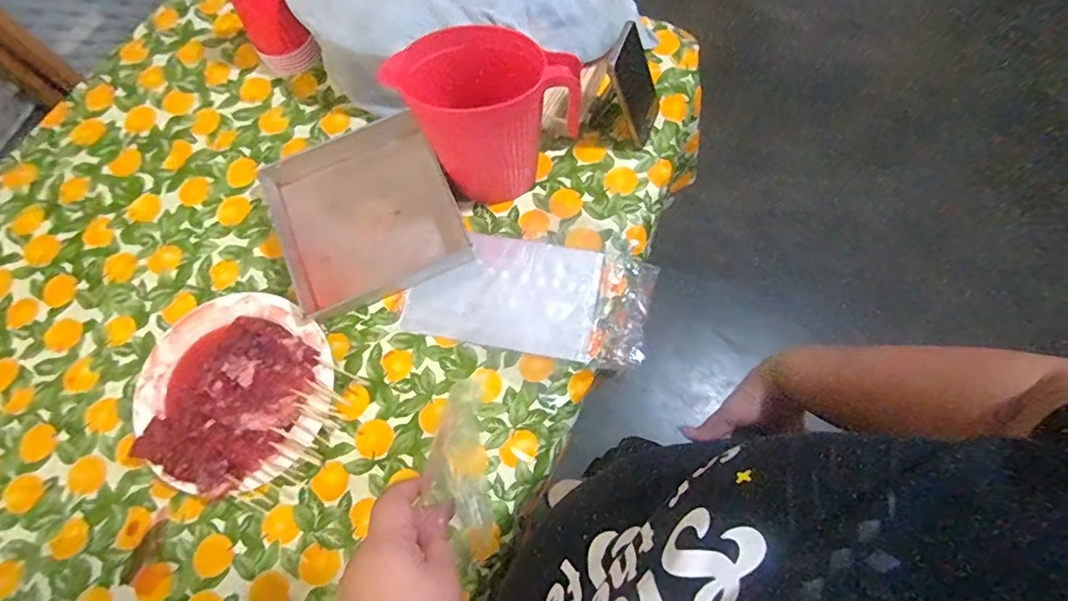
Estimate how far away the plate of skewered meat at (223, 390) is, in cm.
70.0
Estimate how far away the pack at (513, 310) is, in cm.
74.0
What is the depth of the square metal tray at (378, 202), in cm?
77.2
